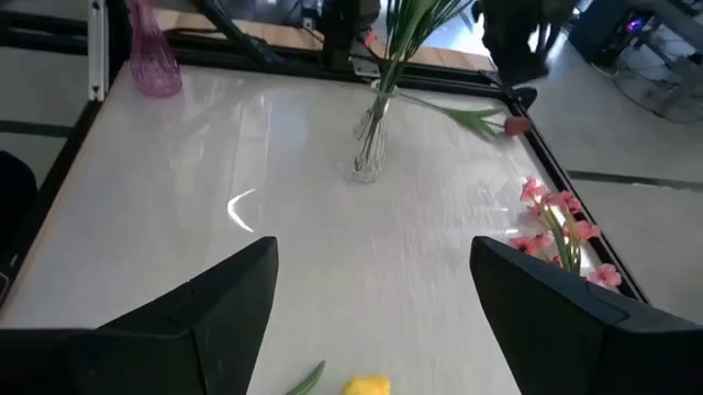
greater camera distance (point [111, 35], point [615, 230])	point [615, 230]
farther one between point [672, 25] and point [422, 347]	point [672, 25]
point [107, 37] camera range	523 millimeters
estimated depth of point [193, 187]	460 millimeters
sensor-to-point [252, 93] distance	598 millimeters
estimated 3D distance, point [252, 93] to point [422, 347]	465 millimeters
